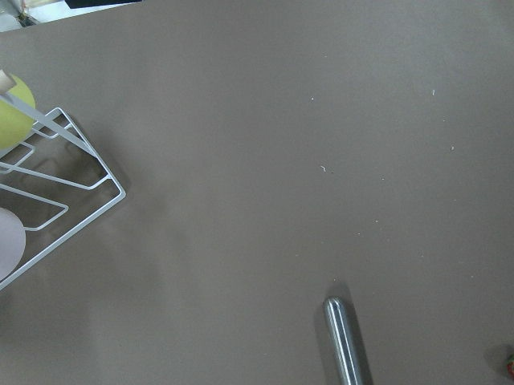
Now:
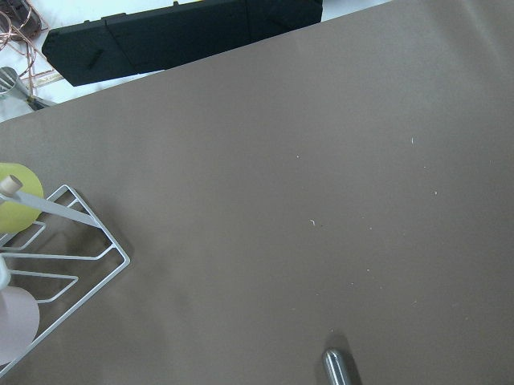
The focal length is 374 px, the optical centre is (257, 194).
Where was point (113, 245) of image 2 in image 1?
[108, 175]
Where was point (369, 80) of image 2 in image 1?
[393, 25]
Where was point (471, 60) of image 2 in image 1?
[500, 14]
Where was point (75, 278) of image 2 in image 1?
[66, 207]
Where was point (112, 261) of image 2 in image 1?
[107, 192]
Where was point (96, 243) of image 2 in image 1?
[90, 173]
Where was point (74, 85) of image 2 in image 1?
[71, 7]
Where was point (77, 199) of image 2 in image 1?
[71, 124]
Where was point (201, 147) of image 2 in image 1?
[209, 80]
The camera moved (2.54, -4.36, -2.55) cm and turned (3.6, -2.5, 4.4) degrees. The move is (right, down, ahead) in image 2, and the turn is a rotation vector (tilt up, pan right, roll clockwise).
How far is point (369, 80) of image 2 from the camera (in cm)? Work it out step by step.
In image 1: (393, 25)
Lens distortion: small
With the camera's turn undone = (393, 25) rotated by (-3.6, 2.5, -4.4) degrees = (395, 40)
Parallax in y = 40 - 80 = -40 px
Pixels from centre = 40 - 194 = -154 px
Depth = (focal length × move down - pixels from centre × move ahead) / parallax = (374 × (-4.36) - (-154) × (-2.55)) / (-40) = (-1630.64 - 392.7) / (-40) = -2023.34 / (-40) = 50.6 cm
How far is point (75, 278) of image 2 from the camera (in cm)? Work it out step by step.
In image 1: (66, 207)
Lens distortion: small
With the camera's turn undone = (66, 207) rotated by (-3.6, 2.5, -4.4) degrees = (88, 244)
Parallax in y = 244 - 278 = -34 px
Pixels from centre = 244 - 194 = 50 px
Depth = (focal length × move down - pixels from centre × move ahead) / parallax = (374 × (-4.36) - 50 × (-2.55)) / (-34) = (-1630.64 - (-127.5)) / (-34) = -1503.14 / (-34) = 44.2 cm
